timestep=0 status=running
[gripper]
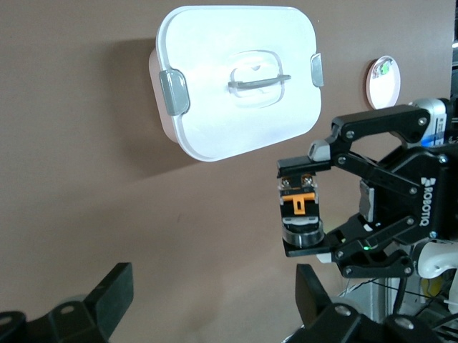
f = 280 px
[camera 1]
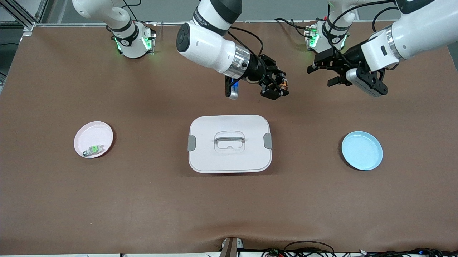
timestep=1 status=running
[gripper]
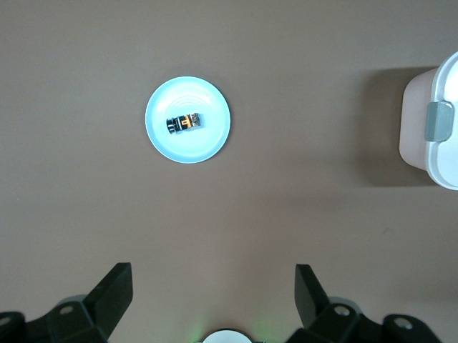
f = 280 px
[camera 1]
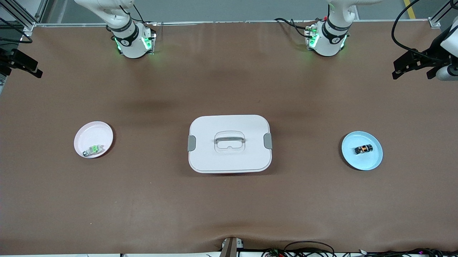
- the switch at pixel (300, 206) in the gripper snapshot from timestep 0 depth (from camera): 0.234 meters
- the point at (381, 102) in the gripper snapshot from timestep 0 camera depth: 0.942 meters
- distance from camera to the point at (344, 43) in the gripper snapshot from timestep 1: 0.575 meters
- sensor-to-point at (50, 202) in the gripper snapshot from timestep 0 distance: 0.474 meters
